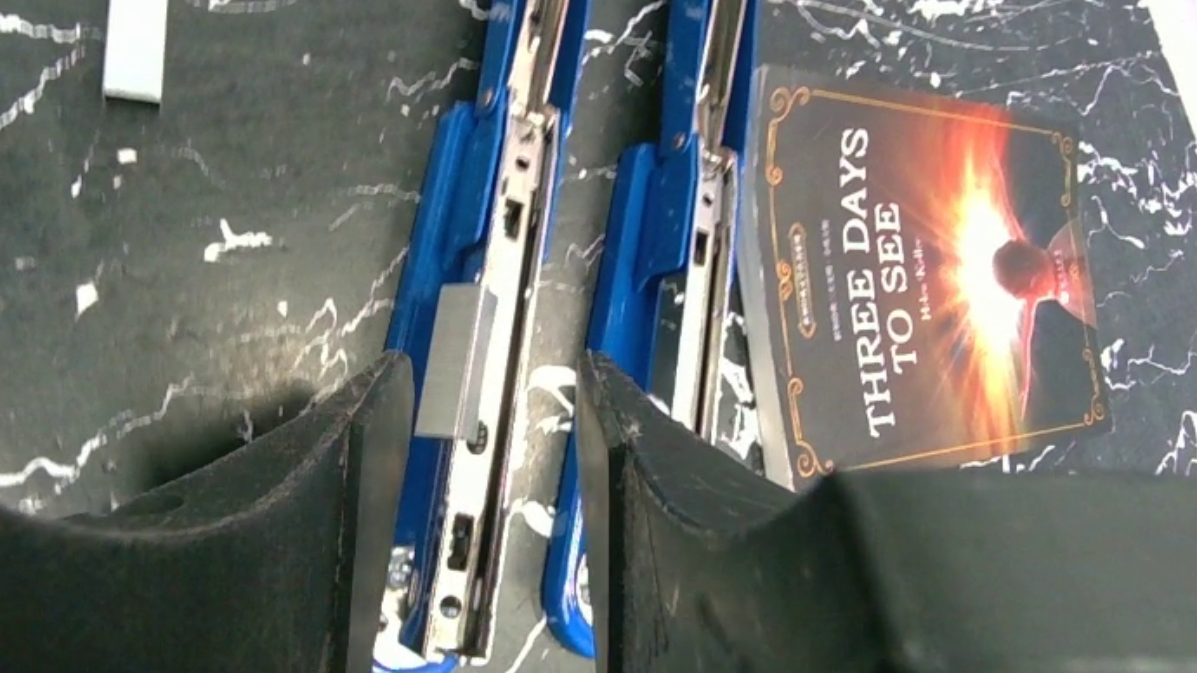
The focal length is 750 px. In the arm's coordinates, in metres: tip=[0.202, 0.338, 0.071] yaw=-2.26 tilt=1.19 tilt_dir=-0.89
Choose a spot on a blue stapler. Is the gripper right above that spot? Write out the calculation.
Blue stapler: pixel (479, 240)
Going straight down, the gripper lands at: (442, 382)
Error right in the image ≈ 0.009 m
Error up in the image ≈ 0.035 m
Image right, in the arm's axes = (cos(yaw), sin(yaw)) = (cos(-2.26), sin(-2.26)) = (-0.636, -0.772)
Image up, in the arm's axes = (-sin(yaw), cos(yaw)) = (0.772, -0.636)
Move = error right · image right + error up · image up = 0.009 · (-0.636, -0.772) + 0.035 · (0.772, -0.636) = (0.021, -0.029) m
New position = tip + move = (0.202, 0.338) + (0.021, -0.029) = (0.223, 0.309) m
Distance to move = √(0.021² + (-0.029)²) = 0.036 m
Lined up (within 0.02 m)? 0.036 ≥ 0.02, so no
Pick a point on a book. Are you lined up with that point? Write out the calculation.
Book: pixel (913, 262)
Going straight down, the gripper lands at: (442, 382)
Error right in the image ≈ 0.198 m
Error up in the image ≈ 0.058 m
Image right, in the arm's axes = (cos(yaw), sin(yaw)) = (cos(-2.26), sin(-2.26)) = (-0.636, -0.772)
Image up, in the arm's axes = (-sin(yaw), cos(yaw)) = (0.772, -0.636)
Move = error right · image right + error up · image up = 0.198 · (-0.636, -0.772) + 0.058 · (0.772, -0.636) = (-0.081, -0.190) m
New position = tip + move = (0.202, 0.338) + (-0.081, -0.190) = (0.121, 0.148) m
Distance to move = √((-0.081)² + (-0.190)²) = 0.207 m
Lined up (within 0.02 m)? 0.207 ≥ 0.02, so no
